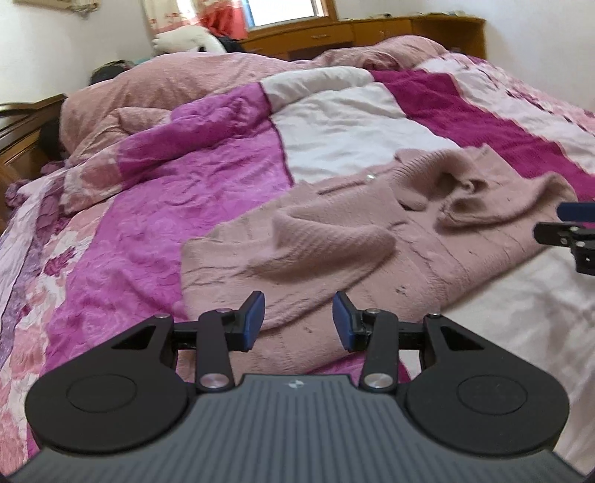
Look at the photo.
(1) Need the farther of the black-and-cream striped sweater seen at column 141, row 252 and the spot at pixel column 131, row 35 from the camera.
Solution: Black-and-cream striped sweater not visible
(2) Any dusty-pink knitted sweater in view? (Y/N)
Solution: Y
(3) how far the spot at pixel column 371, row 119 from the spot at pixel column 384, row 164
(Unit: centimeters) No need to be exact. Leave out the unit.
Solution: 19
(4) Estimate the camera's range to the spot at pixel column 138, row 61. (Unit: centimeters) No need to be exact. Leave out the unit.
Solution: 192
